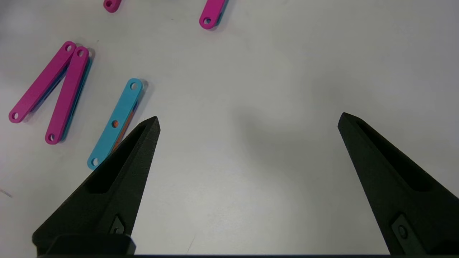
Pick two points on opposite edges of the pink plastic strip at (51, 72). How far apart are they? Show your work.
Physical size ≈ 13.0 cm
Edge pixels: (12, 122), (74, 43)
Size in pixels = √((74 − 12)² + (122 − 43)²) = 100 px
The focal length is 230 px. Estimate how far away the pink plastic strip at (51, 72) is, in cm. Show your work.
Distance = focal length × physical size ÷ size in pixels = 230 × 13.0 ÷ 100 = 29.9 cm
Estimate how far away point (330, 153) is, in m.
0.245
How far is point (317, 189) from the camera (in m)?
0.242
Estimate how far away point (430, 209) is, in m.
0.068
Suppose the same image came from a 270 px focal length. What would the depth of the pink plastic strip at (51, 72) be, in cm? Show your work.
Distance = focal length × physical size ÷ size in pixels = 270 × 13.0 ÷ 100 = 35.1 cm
